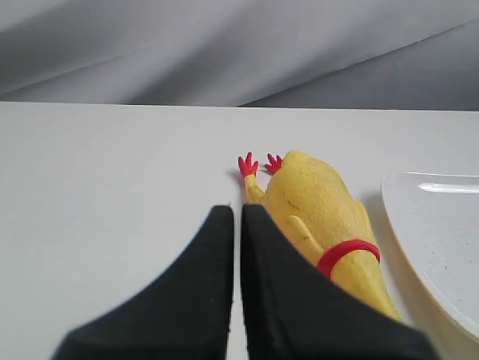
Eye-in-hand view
Would the plate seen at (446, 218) remain out ahead of the end effector after it moves 100 mm forward?
Answer: Yes.
How far should the hand move laterally to line up with the plate?
Answer: Right by 220 mm.
